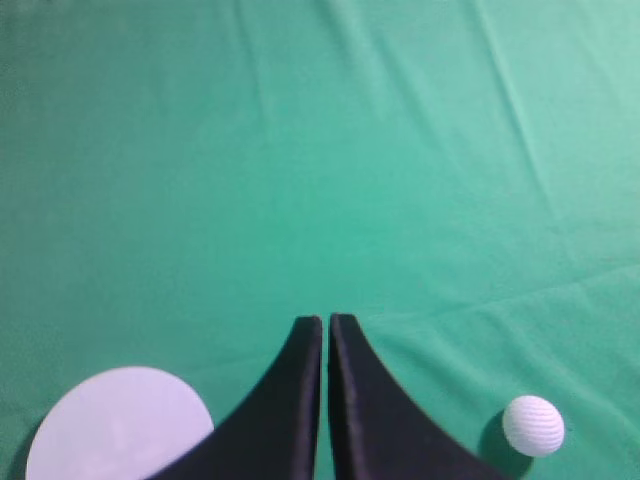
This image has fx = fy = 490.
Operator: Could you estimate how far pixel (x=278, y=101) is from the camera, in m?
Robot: 0.426
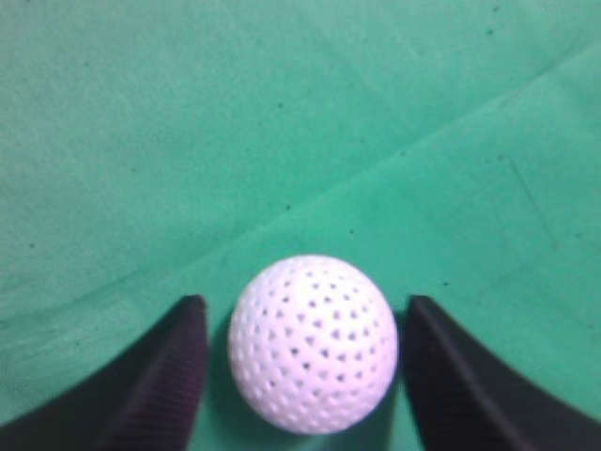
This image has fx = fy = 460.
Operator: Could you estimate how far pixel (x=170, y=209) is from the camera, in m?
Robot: 0.136
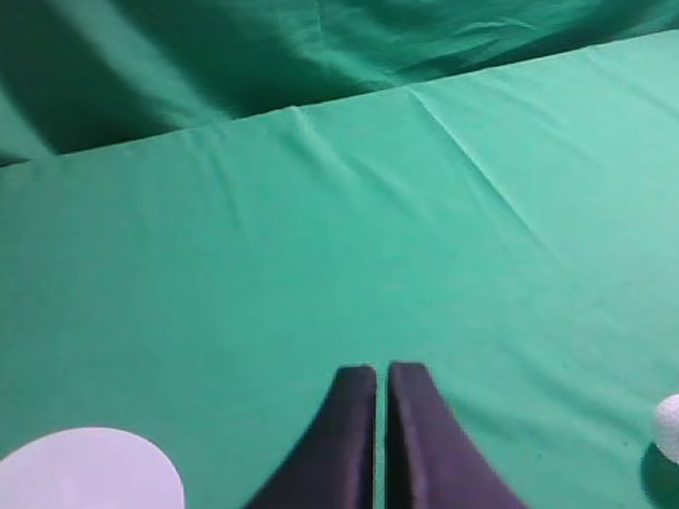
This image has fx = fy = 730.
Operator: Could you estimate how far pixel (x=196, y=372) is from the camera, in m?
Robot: 0.499
